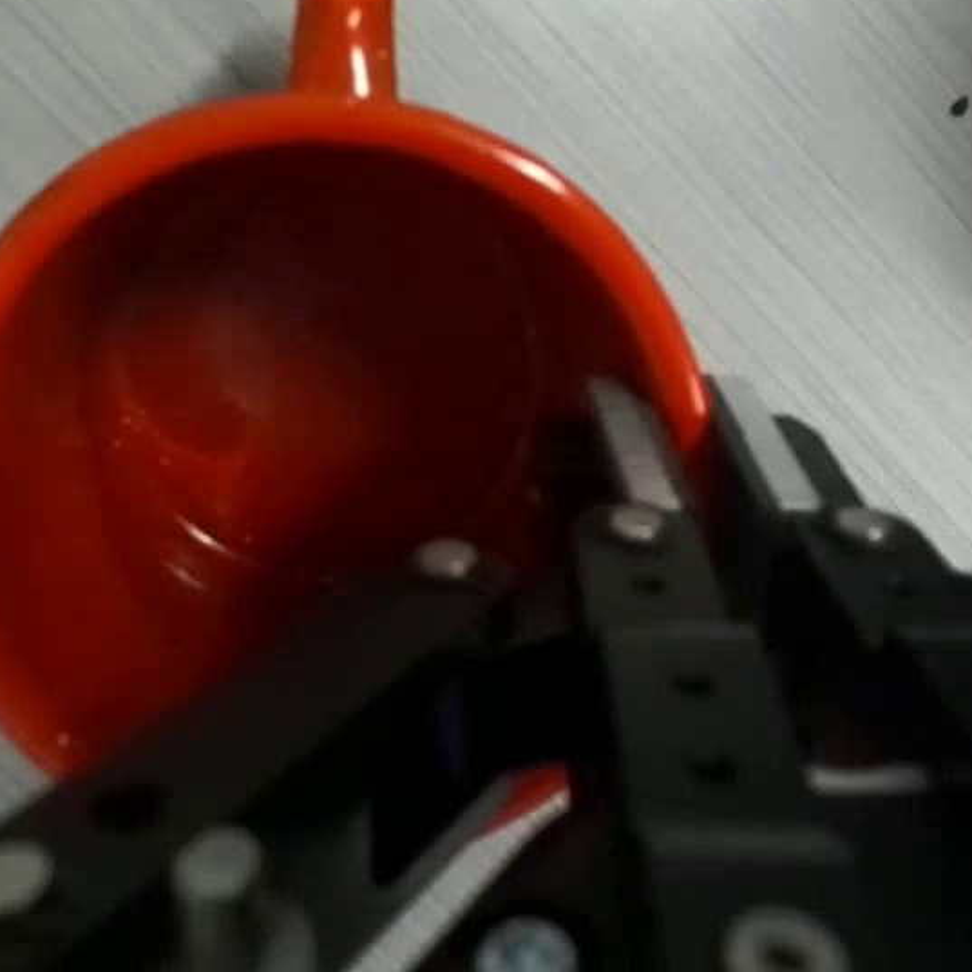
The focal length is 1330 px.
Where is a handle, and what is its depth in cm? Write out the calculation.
Pixel: (343, 33)
Endpoints: (297, 10), (391, 10)
Size in the image = 391 - 297 = 94 px
Actual size: about 1.3 cm
Depth = focal length * actual size / size in the image = 1330 * 1.3 / 94 = 18.4 cm
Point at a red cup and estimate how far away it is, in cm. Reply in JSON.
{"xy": [286, 317], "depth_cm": 21.0}
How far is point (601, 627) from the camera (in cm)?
11.0
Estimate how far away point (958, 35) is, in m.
0.24
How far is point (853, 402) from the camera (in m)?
0.24
